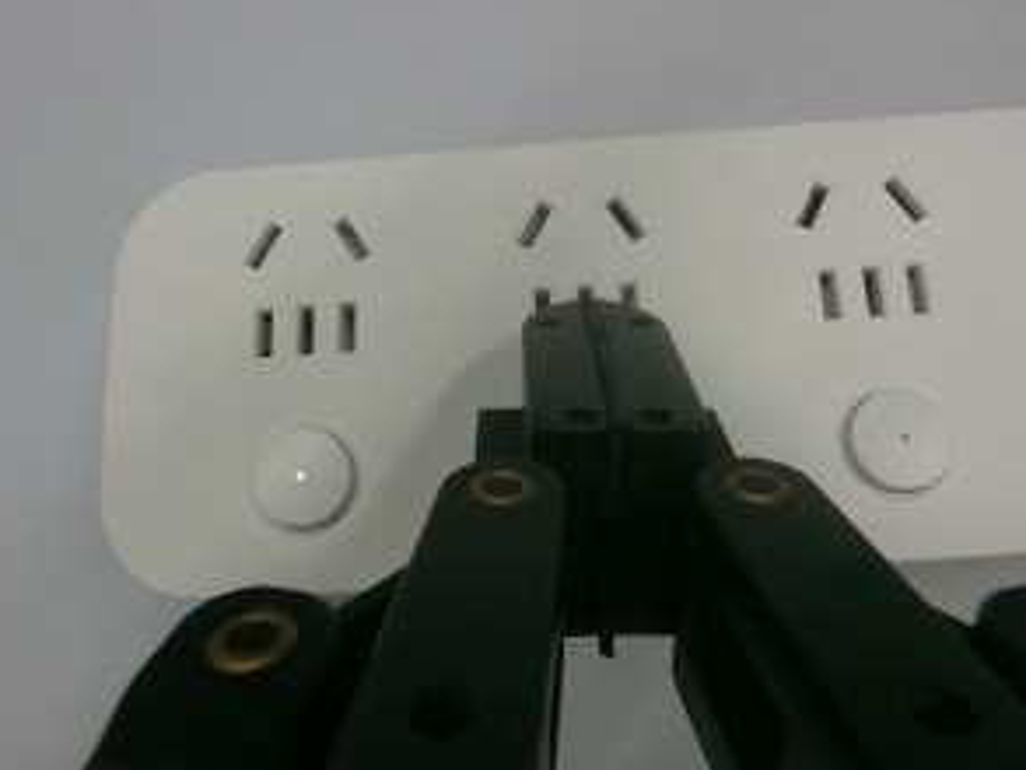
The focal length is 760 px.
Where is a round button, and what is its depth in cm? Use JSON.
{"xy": [306, 474], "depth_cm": 10.8}
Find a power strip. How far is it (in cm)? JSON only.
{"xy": [705, 337], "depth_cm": 11.1}
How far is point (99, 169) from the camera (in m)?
0.158
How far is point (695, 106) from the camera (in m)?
0.153
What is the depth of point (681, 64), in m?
0.156
